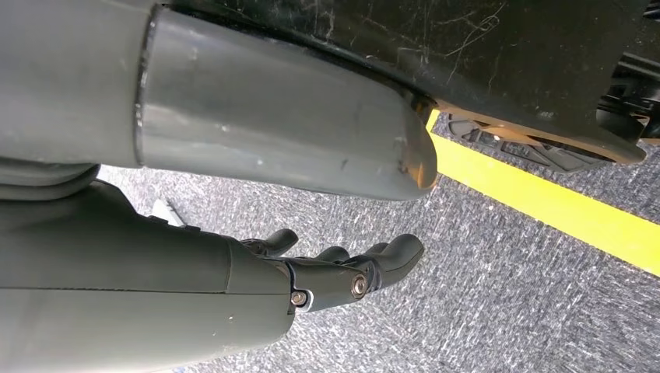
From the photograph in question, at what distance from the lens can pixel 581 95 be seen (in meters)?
0.113

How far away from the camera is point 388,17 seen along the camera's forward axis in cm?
8.3

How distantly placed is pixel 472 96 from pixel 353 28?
0.042m

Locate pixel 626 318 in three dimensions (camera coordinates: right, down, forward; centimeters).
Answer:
(37.5, 17.0, 43.7)

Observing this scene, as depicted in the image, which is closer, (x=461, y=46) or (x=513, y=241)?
(x=461, y=46)

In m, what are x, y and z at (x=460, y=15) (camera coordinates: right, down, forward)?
(0.033, -0.043, 0.089)

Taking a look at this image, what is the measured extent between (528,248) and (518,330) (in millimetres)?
121

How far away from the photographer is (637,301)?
1.418 feet

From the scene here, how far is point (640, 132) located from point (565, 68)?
73 millimetres

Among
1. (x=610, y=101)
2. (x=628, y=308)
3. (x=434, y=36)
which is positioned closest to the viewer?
(x=434, y=36)

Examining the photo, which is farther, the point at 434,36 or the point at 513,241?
the point at 513,241

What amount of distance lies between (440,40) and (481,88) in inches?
0.79

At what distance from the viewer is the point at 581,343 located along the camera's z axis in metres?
0.461

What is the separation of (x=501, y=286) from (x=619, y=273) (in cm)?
14.3

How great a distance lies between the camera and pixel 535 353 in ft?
1.604

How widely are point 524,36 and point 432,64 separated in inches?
1.19

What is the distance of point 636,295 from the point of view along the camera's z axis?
1.422 feet

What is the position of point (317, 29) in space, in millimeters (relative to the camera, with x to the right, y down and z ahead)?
(-3, -36, 80)

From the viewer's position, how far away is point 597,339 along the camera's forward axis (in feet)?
1.481

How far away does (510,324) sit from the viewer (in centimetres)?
50.8

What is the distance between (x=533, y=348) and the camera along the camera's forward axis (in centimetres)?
49.1

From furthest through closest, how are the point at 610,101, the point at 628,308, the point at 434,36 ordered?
the point at 628,308, the point at 610,101, the point at 434,36
